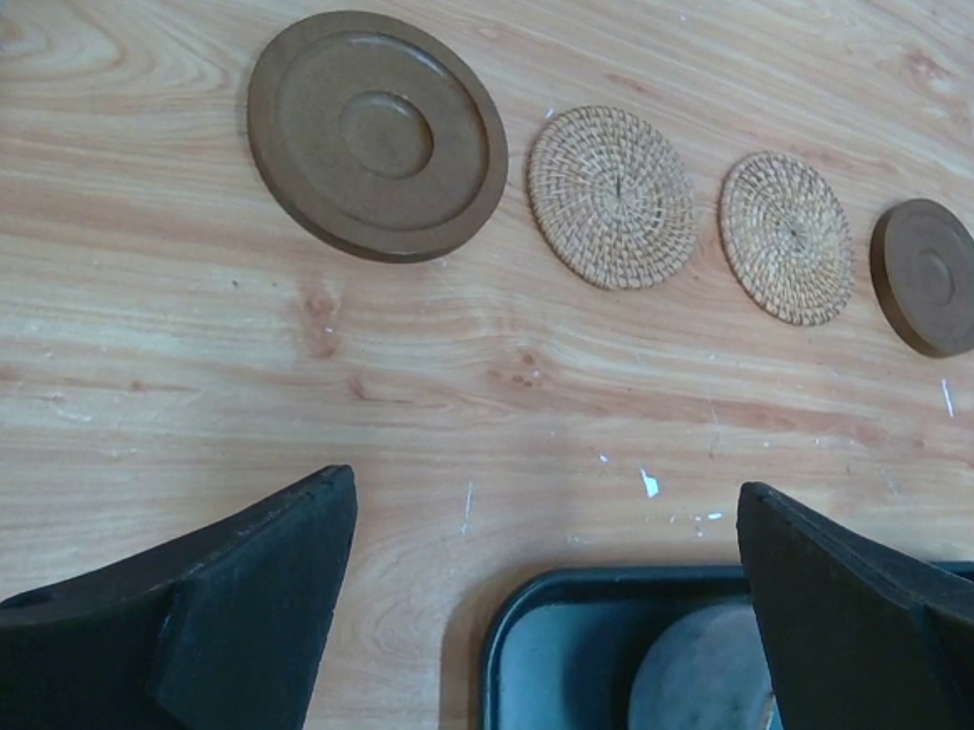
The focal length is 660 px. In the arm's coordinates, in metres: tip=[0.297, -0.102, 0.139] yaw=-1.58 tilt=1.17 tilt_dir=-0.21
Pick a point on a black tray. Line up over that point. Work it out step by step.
Black tray: pixel (572, 636)
Going straight down, the gripper lands at: (404, 524)
Offset right in the picture ≈ 0.076 m
Offset up in the picture ≈ -0.044 m
Picture right, in the arm's axes = (cos(yaw), sin(yaw)) = (cos(-1.58), sin(-1.58)) = (-0.009, -1.000)
Picture up, in the arm's axes = (-sin(yaw), cos(yaw)) = (1.000, -0.009)
Move = offset right × picture right + offset up × picture up = 0.076 × (-0.009, -1.000) + (-0.044) × (1.000, -0.009) = (-0.045, -0.076) m
New position = tip + move = (0.297, -0.102) + (-0.045, -0.076) = (0.252, -0.178) m
Length of the move = √((-0.045)² + (-0.076)²) = 0.088 m
Lined up before the move (within 0.02 m)? 0.088 ≥ 0.02, so no
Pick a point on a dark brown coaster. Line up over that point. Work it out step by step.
Dark brown coaster: pixel (378, 141)
Going straight down, the gripper lands at: (404, 524)
Offset right in the picture ≈ -0.028 m
Offset up in the picture ≈ 0.158 m
Picture right, in the arm's axes = (cos(yaw), sin(yaw)) = (cos(-1.58), sin(-1.58)) = (-0.009, -1.000)
Picture up, in the arm's axes = (-sin(yaw), cos(yaw)) = (1.000, -0.009)
Move = offset right × picture right + offset up × picture up = -0.028 × (-0.009, -1.000) + 0.158 × (1.000, -0.009) = (0.158, 0.027) m
New position = tip + move = (0.297, -0.102) + (0.158, 0.027) = (0.455, -0.075) m
Length of the move = √(0.158² + 0.027²) = 0.160 m
Lined up before the move (within 0.02 m)? 0.160 ≥ 0.02, so no
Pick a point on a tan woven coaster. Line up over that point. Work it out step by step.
Tan woven coaster: pixel (609, 185)
Going straight down, the gripper lands at: (404, 524)
Offset right in the picture ≈ 0.086 m
Offset up in the picture ≈ 0.173 m
Picture right, in the arm's axes = (cos(yaw), sin(yaw)) = (cos(-1.58), sin(-1.58)) = (-0.009, -1.000)
Picture up, in the arm's axes = (-sin(yaw), cos(yaw)) = (1.000, -0.009)
Move = offset right × picture right + offset up × picture up = 0.086 × (-0.009, -1.000) + 0.173 × (1.000, -0.009) = (0.172, -0.088) m
New position = tip + move = (0.297, -0.102) + (0.172, -0.088) = (0.469, -0.190) m
Length of the move = √(0.172² + (-0.088)²) = 0.193 m
Lined up before the move (within 0.02 m)? 0.193 ≥ 0.02, so no
